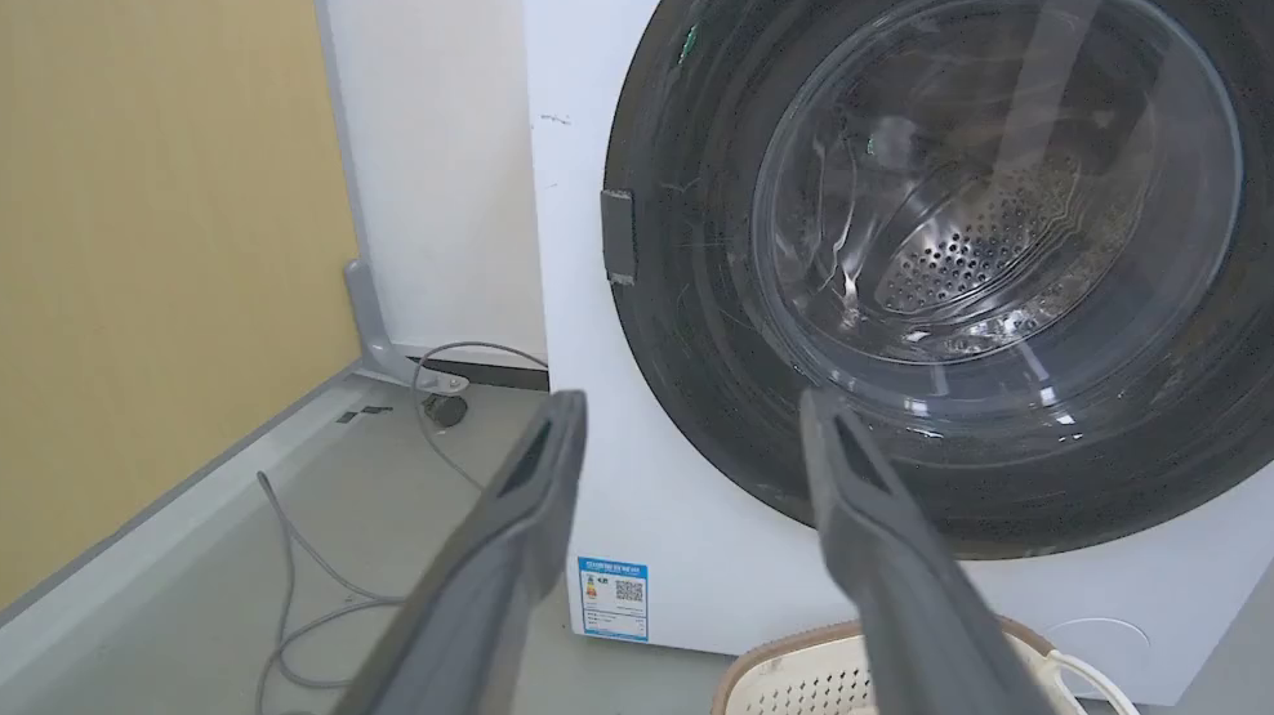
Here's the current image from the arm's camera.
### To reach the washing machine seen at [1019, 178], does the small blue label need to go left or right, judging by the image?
Right

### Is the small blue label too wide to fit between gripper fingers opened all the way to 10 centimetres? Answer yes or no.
No

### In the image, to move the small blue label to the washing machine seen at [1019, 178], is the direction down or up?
Up

